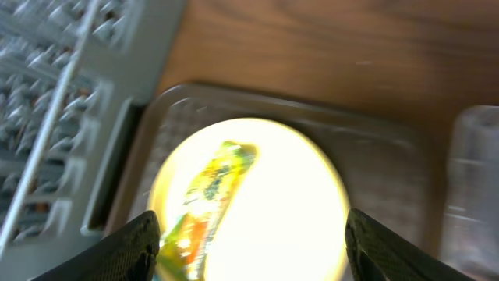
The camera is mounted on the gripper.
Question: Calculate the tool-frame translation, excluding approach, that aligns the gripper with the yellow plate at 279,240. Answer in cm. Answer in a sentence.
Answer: In the gripper's frame, pointing the fingers straight at the yellow plate at 279,240 calls for a shift of 3cm to the right and 11cm down.

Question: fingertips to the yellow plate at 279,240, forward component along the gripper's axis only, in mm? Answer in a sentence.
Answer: The approach-axis offset between the TCP and the yellow plate at 279,240 is 101mm.

